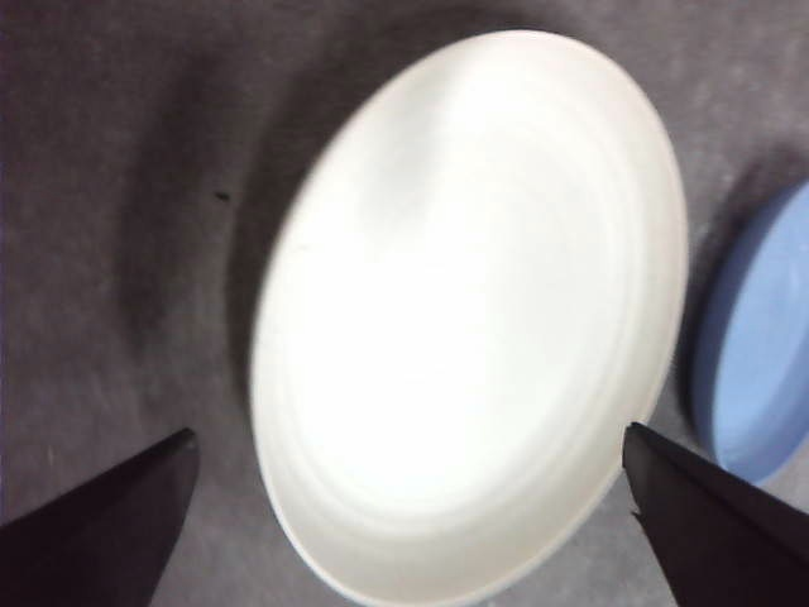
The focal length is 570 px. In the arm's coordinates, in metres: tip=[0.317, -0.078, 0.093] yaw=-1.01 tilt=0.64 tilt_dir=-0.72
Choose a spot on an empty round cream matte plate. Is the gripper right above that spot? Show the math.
Empty round cream matte plate: pixel (474, 318)
Spot straight below the gripper: (294, 369)
Error right in the image ≈ 0.079 m
Error up in the image ≈ 0.005 m
Image right, in the arm's axes = (cos(yaw), sin(yaw)) = (cos(-1.01), sin(-1.01)) = (0.532, -0.847)
Image up, in the arm's axes = (-sin(yaw), cos(yaw)) = (0.847, 0.532)
Move = error right * image right + error up * image up = 0.079 * (0.532, -0.847) + 0.005 * (0.847, 0.532) = (0.046, -0.064) m
New position = tip + move = (0.317, -0.078) + (0.046, -0.064) = (0.363, -0.142) m
Length of the move = sqrt(0.046^2 + (-0.064)^2) = 0.079 m
Lined up (within 0.02 m)? 0.079 >= 0.02, so no
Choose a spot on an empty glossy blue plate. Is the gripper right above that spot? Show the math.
Empty glossy blue plate: pixel (759, 354)
Spot straight below the gripper: (294, 369)
Error right in the image ≈ 0.318 m
Error up in the image ≈ -0.049 m (measured in the arm's xy plane; from this camera angle, the point appears above the landing spot)
Image right, in the arm's axes = (cos(yaw), sin(yaw)) = (cos(-1.01), sin(-1.01)) = (0.532, -0.847)
Image up, in the arm's axes = (-sin(yaw), cos(yaw)) = (0.847, 0.532)
Move = error right * image right + error up * image up = 0.318 * (0.532, -0.847) + (-0.049) * (0.847, 0.532) = (0.128, -0.295) m
New position = tip + move = (0.317, -0.078) + (0.128, -0.295) = (0.445, -0.373) m
Length of the move = sqrt(0.128^2 + (-0.295)^2) = 0.322 m
Lined up (within 0.02 m)? 0.322 >= 0.02, so no
